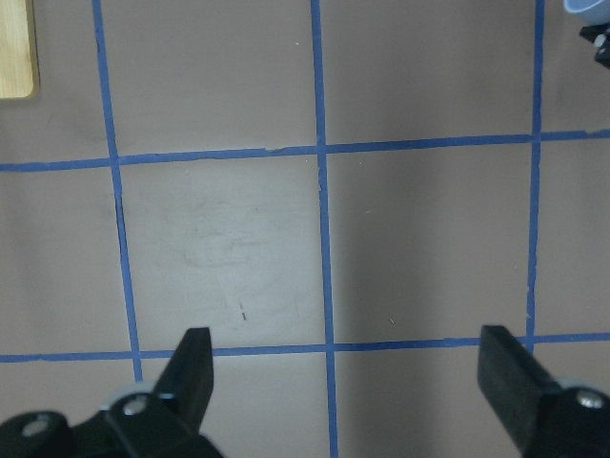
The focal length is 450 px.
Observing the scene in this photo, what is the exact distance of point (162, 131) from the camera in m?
0.50

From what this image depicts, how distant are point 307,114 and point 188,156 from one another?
14.2cm

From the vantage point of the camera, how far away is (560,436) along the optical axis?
83 millimetres

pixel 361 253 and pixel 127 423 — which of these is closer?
pixel 127 423

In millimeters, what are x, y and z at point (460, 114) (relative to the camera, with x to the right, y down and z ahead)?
(162, -123, 488)

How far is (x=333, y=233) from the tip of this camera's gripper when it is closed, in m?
0.35

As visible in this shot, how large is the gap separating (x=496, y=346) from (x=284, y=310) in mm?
413

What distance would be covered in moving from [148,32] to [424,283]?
1.365ft

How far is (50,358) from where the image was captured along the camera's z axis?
54.6 cm

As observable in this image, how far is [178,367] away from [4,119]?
0.52 meters

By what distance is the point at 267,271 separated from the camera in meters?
0.52

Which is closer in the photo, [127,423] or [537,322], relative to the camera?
[127,423]

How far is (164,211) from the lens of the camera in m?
0.51

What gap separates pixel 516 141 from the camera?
49.1 cm

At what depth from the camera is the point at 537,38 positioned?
474 mm

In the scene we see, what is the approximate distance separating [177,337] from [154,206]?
159 mm

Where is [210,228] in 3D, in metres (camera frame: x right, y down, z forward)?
(-0.118, 0.001, 0.515)

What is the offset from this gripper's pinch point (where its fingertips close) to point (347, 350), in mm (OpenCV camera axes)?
(30, 109, 376)

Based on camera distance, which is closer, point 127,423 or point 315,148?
point 127,423

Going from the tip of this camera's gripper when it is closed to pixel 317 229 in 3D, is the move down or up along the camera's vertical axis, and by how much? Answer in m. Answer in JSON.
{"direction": "up", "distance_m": 0.036}

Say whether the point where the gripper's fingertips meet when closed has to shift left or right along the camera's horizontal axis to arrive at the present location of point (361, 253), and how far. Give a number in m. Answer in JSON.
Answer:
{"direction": "right", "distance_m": 0.045}

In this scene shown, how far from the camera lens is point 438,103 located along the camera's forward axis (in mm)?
487

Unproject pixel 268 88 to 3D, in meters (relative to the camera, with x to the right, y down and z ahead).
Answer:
(-0.049, -0.152, 0.489)

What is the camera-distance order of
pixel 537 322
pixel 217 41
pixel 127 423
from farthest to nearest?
pixel 537 322
pixel 217 41
pixel 127 423

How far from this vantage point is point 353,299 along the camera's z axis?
52.4cm

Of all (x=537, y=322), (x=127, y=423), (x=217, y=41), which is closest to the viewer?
(x=127, y=423)

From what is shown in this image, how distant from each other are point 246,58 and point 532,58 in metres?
0.31
